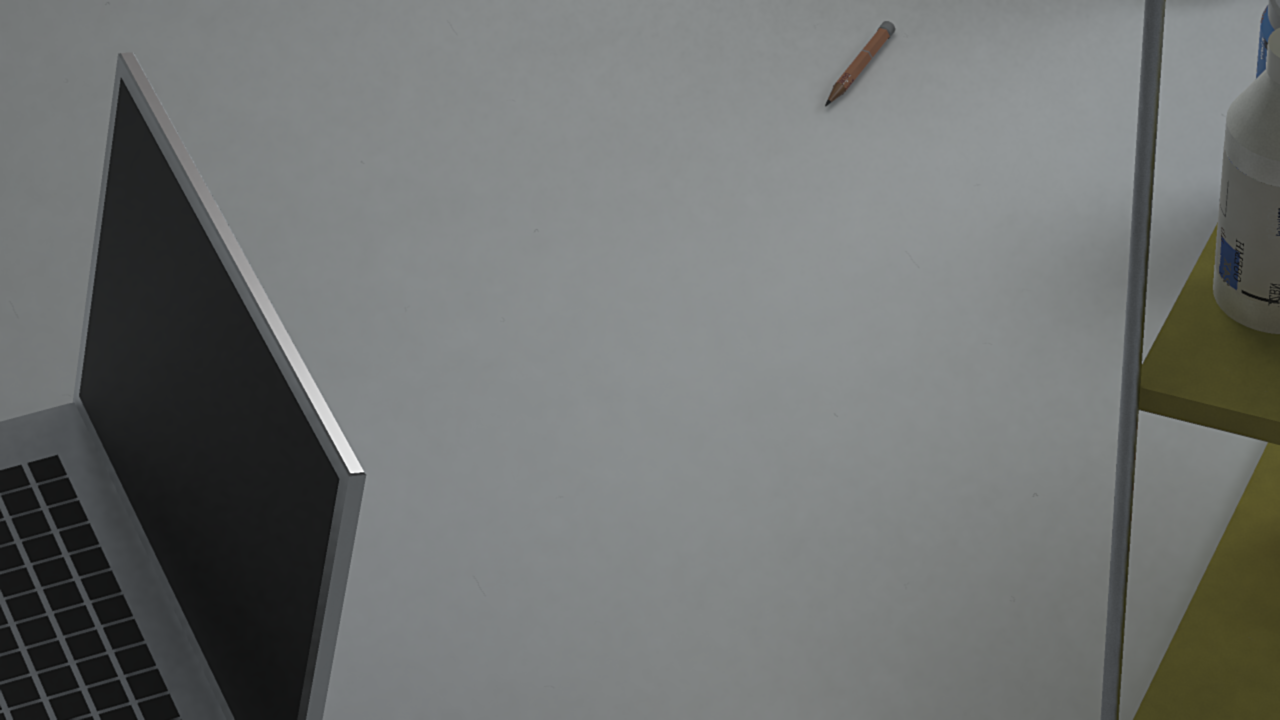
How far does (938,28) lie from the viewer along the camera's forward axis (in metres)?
2.482

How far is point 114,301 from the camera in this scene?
2142 mm

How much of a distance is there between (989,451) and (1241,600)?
0.171 m

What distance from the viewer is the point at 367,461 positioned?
2.197 meters

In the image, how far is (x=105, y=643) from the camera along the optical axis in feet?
6.820

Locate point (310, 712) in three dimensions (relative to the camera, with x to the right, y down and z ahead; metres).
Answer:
(-0.147, 0.157, 1.932)

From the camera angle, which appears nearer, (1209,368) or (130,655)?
(1209,368)

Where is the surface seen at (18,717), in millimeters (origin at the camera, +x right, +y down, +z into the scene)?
(-293, 168, 2039)

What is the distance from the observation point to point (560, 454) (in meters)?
2.198

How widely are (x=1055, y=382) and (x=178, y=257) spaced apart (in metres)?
0.475

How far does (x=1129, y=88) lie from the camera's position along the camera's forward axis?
2.432 meters

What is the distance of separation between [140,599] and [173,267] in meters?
0.169

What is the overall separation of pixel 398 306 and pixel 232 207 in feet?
0.427

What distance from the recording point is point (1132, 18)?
2.485 m

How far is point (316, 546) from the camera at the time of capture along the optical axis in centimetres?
190.1

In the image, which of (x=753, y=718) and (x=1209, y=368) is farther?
(x=753, y=718)

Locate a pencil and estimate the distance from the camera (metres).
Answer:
(861, 60), 2.445 metres

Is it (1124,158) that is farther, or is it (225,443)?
(1124,158)
